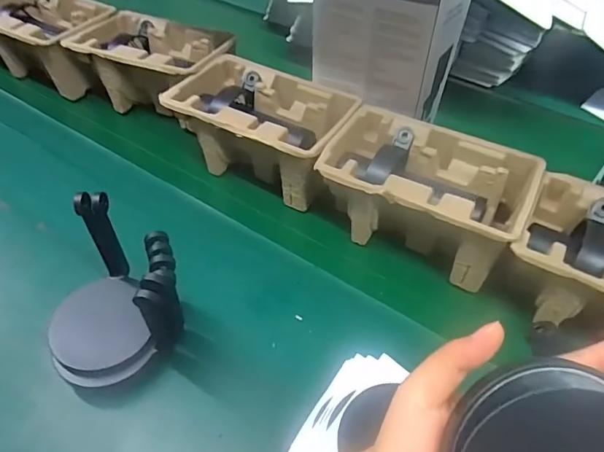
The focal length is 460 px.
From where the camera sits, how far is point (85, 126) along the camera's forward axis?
0.741m

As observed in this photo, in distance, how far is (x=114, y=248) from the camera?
1.474 ft

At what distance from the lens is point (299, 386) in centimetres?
44.7

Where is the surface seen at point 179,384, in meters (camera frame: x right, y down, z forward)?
(-0.113, 0.147, 0.423)

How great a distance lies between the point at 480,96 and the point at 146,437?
748 mm

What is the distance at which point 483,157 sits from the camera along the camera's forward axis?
1.752 feet

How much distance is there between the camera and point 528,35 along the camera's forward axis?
75.0 cm

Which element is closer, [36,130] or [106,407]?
[106,407]

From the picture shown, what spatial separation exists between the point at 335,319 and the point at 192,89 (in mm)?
368

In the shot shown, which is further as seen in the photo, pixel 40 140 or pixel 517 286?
pixel 40 140

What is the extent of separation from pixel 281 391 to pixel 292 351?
0.135 ft

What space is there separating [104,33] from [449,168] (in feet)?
1.859

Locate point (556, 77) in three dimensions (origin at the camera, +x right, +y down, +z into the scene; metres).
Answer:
(0.429, -0.251, 0.772)

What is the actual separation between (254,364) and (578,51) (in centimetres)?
71.2

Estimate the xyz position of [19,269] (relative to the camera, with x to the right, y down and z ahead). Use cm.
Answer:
(-32.7, 5.0, 52.8)

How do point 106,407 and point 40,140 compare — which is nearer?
point 106,407

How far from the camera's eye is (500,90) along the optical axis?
2.652 ft

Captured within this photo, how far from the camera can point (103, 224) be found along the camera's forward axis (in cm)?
42.7

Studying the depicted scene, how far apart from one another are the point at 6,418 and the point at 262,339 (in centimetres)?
23.3

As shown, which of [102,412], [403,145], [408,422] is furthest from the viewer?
[403,145]

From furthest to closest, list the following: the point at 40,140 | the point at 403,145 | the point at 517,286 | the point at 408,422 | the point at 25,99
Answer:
1. the point at 25,99
2. the point at 40,140
3. the point at 403,145
4. the point at 517,286
5. the point at 408,422

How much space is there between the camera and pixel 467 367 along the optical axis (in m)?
0.215

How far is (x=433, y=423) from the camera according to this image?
0.713ft
